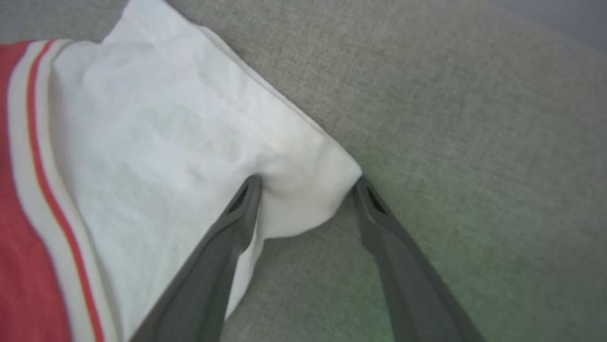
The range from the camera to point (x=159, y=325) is 2.1 in.
